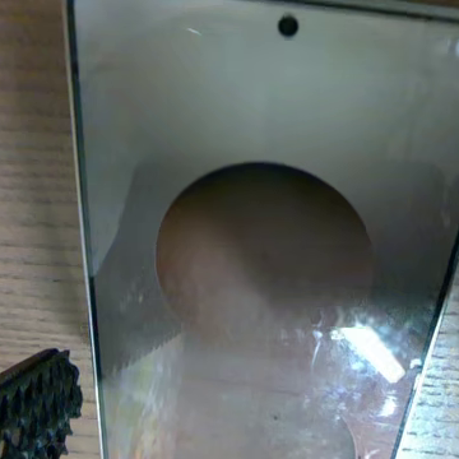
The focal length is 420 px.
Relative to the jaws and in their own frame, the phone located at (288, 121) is 0.00 meters right, 0.06 meters up and 0.01 meters forward.
